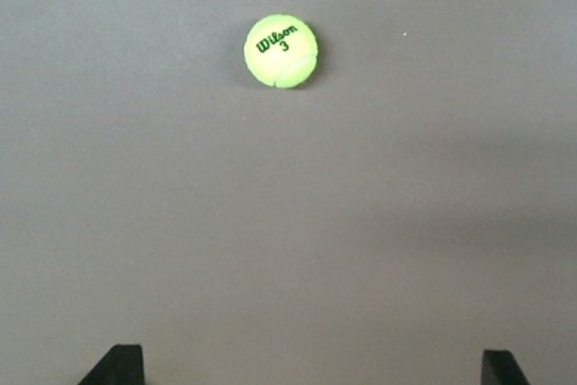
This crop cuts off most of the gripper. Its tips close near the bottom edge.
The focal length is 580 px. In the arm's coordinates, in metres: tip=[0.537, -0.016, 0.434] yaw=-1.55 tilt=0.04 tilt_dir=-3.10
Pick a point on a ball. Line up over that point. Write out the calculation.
Ball: at (280, 51)
Spot straight below the gripper: (339, 172)
Error right in the picture ≈ -0.049 m
Error up in the picture ≈ 0.122 m
Picture right, in the arm's axes = (cos(yaw), sin(yaw)) = (cos(-1.55), sin(-1.55)) = (0.021, -1.000)
Picture up, in the arm's axes = (-sin(yaw), cos(yaw)) = (1.000, 0.021)
Move = error right × picture right + error up × picture up = -0.049 × (0.021, -1.000) + 0.122 × (1.000, 0.021) = (0.121, 0.052) m
Goal = tip + move = (0.537, -0.016) + (0.121, 0.052) = (0.658, 0.036) m
Length of the move = √(0.121² + 0.052²) = 0.132 m
Lined up before moving (within 0.02 m)? 0.132 ≥ 0.02, so no
